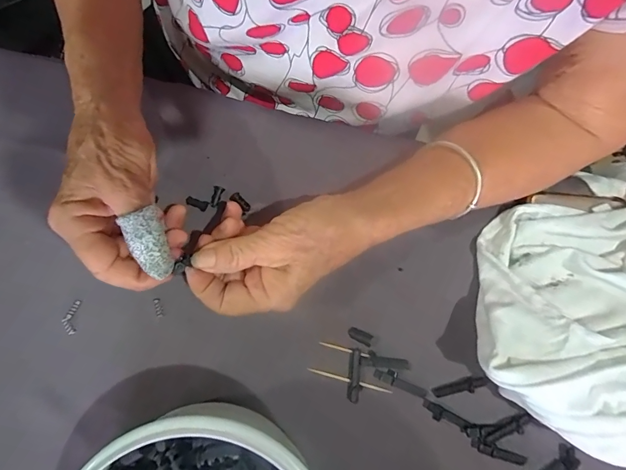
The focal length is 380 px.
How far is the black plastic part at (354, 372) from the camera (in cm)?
27.8
